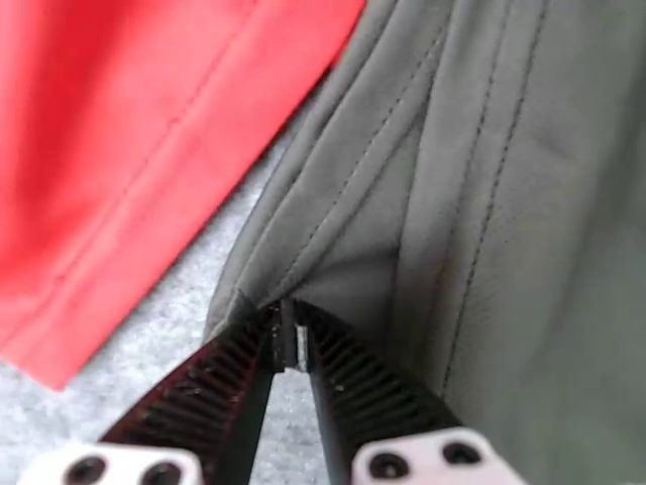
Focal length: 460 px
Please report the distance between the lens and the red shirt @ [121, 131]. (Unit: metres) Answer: 0.092
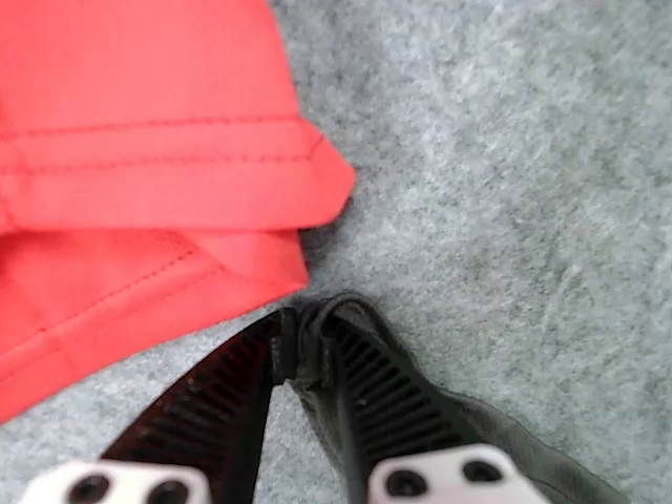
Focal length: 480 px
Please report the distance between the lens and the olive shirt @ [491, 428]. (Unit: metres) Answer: 0.133
